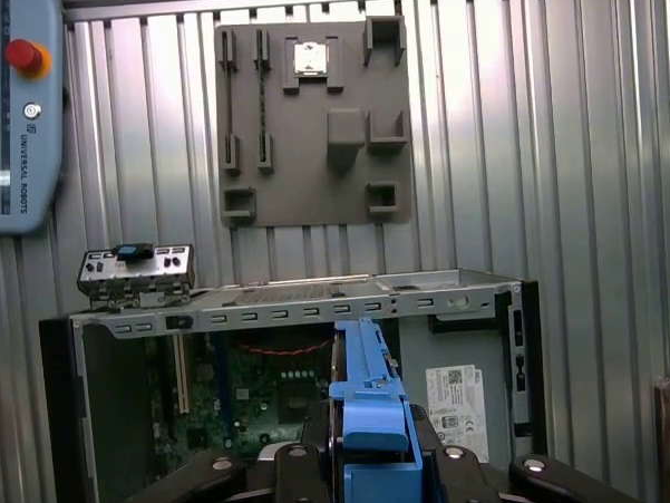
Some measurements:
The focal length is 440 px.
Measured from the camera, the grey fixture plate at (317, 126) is 47.4 cm away.
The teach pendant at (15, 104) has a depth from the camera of 44.3 cm.
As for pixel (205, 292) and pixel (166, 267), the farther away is pixel (205, 292).
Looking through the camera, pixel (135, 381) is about 43.5 cm away.
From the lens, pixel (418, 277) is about 47.4 cm away.
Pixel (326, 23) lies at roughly 47.4 cm from the camera.
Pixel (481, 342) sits 33.0 cm from the camera.
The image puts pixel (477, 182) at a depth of 48.8 cm.
